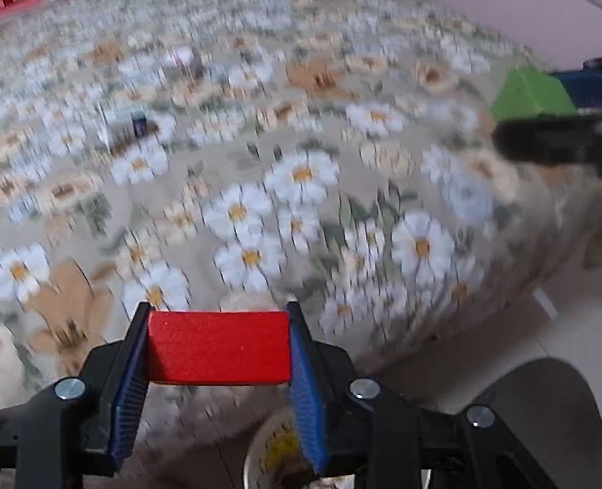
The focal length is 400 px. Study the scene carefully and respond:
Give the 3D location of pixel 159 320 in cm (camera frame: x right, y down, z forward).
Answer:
(-3.8, 2.2, 10.2)

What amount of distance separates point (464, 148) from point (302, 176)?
9.00 inches

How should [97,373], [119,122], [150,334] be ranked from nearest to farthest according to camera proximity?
[97,373], [150,334], [119,122]

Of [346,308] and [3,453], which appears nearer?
[3,453]

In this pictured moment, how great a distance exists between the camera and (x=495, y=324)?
35.63 inches

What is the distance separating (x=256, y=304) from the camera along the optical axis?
13.69 inches

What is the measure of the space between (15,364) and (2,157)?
40.4 cm

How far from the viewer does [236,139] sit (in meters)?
0.490

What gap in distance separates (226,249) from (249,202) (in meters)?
0.066

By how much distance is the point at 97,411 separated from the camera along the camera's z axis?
0.070m

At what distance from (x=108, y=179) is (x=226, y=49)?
392mm

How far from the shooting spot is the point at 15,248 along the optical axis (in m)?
0.377

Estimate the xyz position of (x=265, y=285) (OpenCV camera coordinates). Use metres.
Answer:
(-0.031, 0.037, 0.354)

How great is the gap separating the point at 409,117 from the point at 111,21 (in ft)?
3.052

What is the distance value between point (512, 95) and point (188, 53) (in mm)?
594

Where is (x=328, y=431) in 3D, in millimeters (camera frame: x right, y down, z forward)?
(7, 38, 75)

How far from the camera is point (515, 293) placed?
577 millimetres

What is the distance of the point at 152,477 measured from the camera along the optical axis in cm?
66.6

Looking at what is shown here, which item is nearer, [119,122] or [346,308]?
[346,308]

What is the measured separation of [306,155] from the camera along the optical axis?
45.0 centimetres

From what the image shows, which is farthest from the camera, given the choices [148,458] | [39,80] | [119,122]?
[39,80]

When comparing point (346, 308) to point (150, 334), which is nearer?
point (150, 334)

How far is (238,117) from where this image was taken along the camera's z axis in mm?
525
